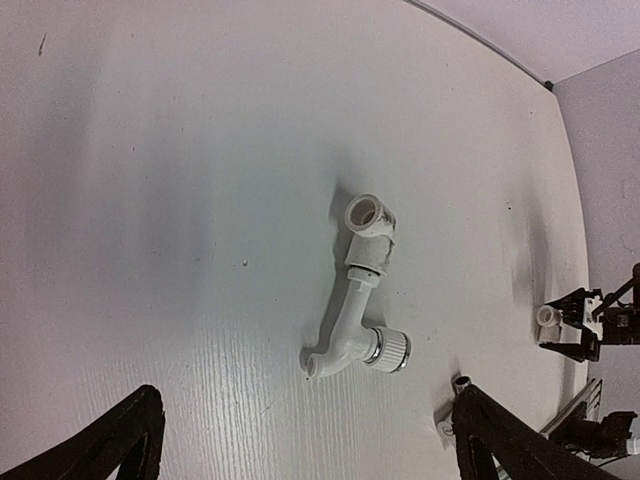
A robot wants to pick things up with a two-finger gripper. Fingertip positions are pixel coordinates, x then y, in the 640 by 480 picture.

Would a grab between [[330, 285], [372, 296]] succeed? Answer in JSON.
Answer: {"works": true}

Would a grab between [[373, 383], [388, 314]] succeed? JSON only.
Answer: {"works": true}

